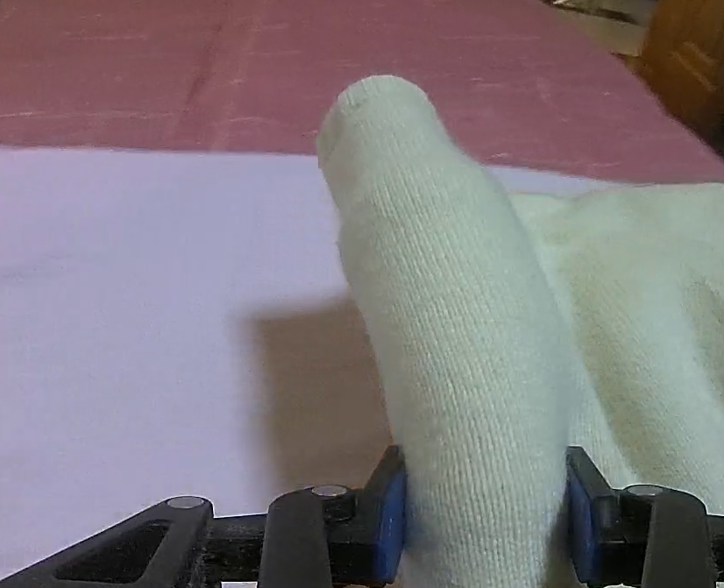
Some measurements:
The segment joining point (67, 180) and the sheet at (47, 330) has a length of 0.13m.
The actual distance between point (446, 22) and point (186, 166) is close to 1.31m.
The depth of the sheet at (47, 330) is 0.29m.
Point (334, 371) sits 0.31m from the camera.
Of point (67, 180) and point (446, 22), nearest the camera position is point (67, 180).
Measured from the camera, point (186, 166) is 0.41m away.
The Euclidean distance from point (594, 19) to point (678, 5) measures 1.09m.
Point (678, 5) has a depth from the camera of 2.91m.
